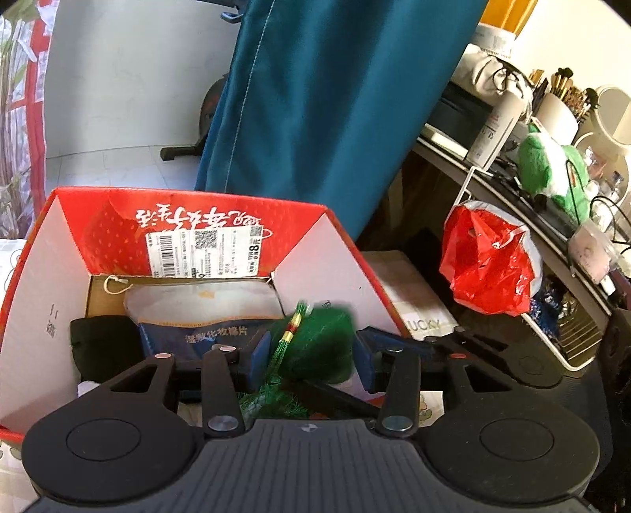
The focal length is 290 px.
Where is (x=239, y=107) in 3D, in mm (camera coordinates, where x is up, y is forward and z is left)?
(186, 304, 83)

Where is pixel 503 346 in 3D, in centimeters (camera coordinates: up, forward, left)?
(-5.3, 15.9, -12.8)

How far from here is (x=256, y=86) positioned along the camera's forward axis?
0.29 m

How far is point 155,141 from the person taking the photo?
1.59 meters

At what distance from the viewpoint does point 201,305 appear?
0.29 m

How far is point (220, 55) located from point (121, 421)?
76.29 inches

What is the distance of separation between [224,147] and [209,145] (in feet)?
0.11

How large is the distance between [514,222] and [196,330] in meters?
0.41

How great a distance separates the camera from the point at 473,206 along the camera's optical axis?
14.56 inches

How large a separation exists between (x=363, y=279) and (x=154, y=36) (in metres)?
1.80

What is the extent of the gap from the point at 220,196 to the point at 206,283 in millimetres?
106

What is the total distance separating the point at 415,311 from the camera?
1.535 feet

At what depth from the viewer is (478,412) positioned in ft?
0.18

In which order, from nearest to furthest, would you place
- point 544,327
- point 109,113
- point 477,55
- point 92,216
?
point 92,216 → point 544,327 → point 477,55 → point 109,113

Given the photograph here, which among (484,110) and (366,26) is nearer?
(366,26)

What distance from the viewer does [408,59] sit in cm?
27.7

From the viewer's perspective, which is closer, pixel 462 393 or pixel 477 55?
pixel 462 393

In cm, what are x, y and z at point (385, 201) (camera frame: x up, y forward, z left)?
(16.3, 71.3, -18.9)

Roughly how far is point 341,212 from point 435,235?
1.512 ft

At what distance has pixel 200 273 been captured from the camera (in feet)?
1.08

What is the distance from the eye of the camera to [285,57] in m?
0.28

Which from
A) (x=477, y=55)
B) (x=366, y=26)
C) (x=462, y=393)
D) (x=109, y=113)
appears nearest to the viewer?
(x=462, y=393)

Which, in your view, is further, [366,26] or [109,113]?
[109,113]
